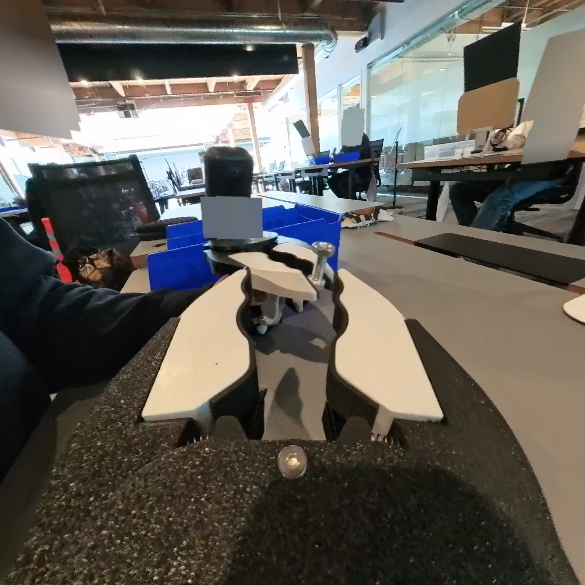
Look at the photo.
Q: The surface at column 529, row 180 is it farther from camera than the surface at column 334, row 226?
A: yes
Q: Which is nearer in depth, the surface at column 98, row 265 or the surface at column 111, row 72?
A: In this photo, of the surface at column 98, row 265 and the surface at column 111, row 72, the one closer to the camera is the surface at column 98, row 265.
Q: Measure the surface at column 205, row 13 to the surface at column 214, row 320, straight line.
A: The distance of the surface at column 205, row 13 from the surface at column 214, row 320 is about 216.0 inches.
Q: Is the gap between the camera and the surface at column 214, row 320 smaller than 2 inches?
A: no
Q: Work out how far the surface at column 205, row 13 is from the camera's viewpoint.
A: The estimated depth of the surface at column 205, row 13 from the camera is 140.4 inches.
